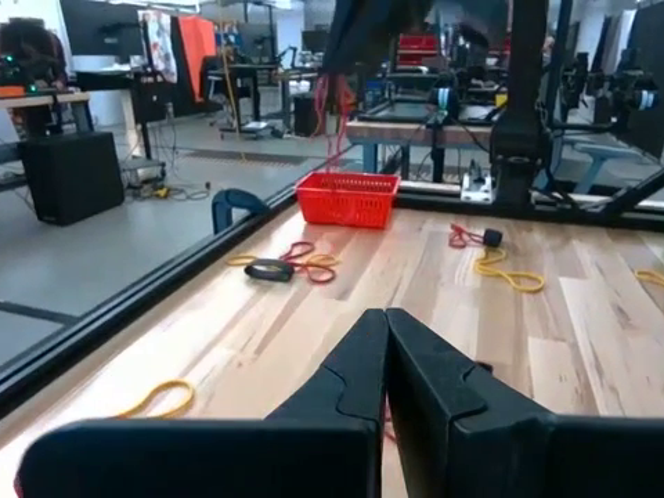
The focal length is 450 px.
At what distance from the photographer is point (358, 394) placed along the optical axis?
6.4cm

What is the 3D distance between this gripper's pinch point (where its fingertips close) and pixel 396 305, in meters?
0.358

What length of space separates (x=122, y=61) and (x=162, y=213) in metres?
1.435

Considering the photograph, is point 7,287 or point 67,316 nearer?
point 67,316

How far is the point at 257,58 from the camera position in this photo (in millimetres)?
5026

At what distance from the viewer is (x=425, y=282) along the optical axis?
1.664 feet

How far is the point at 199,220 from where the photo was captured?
332.4cm

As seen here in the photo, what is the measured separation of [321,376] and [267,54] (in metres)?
5.467

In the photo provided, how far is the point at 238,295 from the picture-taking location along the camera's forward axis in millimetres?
483

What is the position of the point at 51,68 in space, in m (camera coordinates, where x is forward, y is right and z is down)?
(3.314, -2.037, -1.314)

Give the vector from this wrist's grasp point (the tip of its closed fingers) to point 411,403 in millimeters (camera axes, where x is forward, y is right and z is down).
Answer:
(-31, 0, 7)

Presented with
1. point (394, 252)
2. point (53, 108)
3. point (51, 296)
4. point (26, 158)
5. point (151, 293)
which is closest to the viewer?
point (151, 293)

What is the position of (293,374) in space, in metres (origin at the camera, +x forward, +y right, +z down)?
(0.361, -0.030, 0.101)

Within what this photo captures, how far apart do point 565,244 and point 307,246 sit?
0.355 metres

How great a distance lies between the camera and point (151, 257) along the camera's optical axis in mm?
2689

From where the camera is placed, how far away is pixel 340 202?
657mm

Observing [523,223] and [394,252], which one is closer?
[394,252]

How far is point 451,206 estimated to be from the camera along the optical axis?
0.735 meters

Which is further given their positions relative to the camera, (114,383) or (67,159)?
(67,159)

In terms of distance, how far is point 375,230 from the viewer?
26.17 inches

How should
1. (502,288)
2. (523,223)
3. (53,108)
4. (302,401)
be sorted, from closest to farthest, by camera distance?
(302,401)
(502,288)
(523,223)
(53,108)

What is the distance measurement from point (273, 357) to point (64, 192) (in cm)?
336.2

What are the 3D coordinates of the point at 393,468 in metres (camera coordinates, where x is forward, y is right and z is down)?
(0.275, 0.038, 0.136)

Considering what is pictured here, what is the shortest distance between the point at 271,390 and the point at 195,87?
195.38 inches

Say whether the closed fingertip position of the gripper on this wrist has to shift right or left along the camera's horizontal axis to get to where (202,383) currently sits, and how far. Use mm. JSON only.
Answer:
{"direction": "left", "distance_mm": 115}

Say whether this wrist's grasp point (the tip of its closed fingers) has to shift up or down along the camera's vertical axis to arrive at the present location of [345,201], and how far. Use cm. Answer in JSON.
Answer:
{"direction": "up", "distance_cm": 8.9}

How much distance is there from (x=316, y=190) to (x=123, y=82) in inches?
146.73
